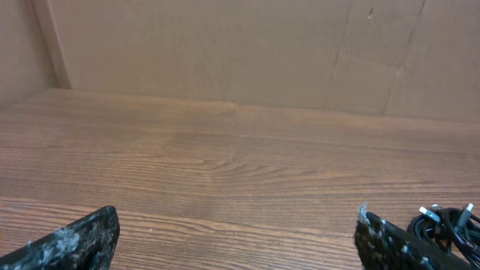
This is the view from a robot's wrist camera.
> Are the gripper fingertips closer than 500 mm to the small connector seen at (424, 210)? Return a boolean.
true
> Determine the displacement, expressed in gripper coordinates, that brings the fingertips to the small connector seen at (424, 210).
right 232 mm / down 147 mm / forward 162 mm
